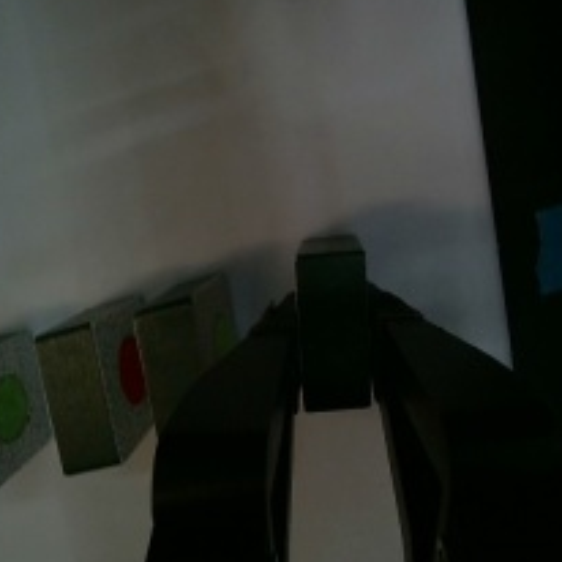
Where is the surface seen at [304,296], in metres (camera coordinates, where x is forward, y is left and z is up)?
(0.114, -0.006, -0.003)

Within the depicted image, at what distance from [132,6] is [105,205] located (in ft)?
0.19

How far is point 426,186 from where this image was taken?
15.3 centimetres

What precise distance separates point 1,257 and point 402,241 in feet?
0.53

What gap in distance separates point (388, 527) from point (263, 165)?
119mm

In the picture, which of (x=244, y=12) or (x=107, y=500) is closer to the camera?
(x=244, y=12)

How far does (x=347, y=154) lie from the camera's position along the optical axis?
15.5cm

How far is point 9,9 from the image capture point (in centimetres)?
16.7

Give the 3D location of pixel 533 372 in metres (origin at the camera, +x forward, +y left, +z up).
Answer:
(0.156, -0.096, -0.026)

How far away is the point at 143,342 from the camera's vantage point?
13.9 centimetres

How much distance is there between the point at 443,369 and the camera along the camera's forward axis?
87 millimetres

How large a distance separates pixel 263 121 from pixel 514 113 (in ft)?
0.30

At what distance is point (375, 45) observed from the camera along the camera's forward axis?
0.15m

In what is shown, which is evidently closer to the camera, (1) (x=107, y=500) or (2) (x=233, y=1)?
(2) (x=233, y=1)

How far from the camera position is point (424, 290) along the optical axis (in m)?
0.16

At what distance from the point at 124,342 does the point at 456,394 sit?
0.12m

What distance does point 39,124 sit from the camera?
0.17 meters

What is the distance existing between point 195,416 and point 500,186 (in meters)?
0.13

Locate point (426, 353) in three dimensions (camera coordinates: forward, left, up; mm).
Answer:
(95, -33, -12)

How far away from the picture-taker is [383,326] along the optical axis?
0.369 ft

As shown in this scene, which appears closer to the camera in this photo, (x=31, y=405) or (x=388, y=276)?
(x=388, y=276)
